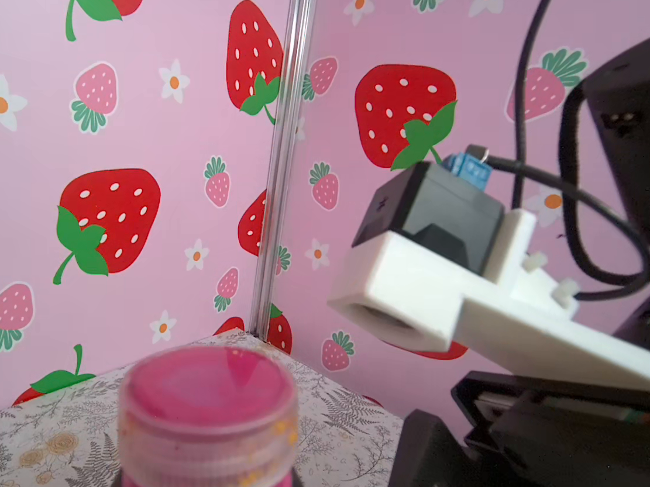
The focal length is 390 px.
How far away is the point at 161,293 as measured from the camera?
2.339 ft

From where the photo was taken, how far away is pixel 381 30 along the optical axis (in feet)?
2.424

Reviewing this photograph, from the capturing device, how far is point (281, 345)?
960 mm

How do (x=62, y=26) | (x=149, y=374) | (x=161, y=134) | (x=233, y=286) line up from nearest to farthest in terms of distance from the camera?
(x=149, y=374), (x=62, y=26), (x=161, y=134), (x=233, y=286)

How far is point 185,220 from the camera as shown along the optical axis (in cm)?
72.1

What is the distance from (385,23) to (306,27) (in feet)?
0.545

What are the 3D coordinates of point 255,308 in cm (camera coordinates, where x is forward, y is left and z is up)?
(97.0, 18.0, -15.5)

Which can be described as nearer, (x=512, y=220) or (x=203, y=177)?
(x=512, y=220)

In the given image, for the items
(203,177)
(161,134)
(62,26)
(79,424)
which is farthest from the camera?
(203,177)

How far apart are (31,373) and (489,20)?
2.813 ft

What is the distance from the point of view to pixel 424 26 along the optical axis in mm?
701

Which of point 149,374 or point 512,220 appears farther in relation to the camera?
point 512,220

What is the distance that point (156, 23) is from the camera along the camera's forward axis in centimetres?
57.3

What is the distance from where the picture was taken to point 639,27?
1.903 feet

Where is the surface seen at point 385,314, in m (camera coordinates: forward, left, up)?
(0.115, -0.015, -0.019)

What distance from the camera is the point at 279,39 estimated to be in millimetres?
810

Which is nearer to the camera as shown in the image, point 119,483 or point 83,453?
point 119,483

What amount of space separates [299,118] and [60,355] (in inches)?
25.06

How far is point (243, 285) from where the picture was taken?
0.915 m

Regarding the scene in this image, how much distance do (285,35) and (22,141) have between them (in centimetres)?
56.2

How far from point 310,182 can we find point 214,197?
0.211 meters

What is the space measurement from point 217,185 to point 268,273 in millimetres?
261

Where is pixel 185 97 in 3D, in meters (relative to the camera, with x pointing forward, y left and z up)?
(0.652, 0.247, 0.241)
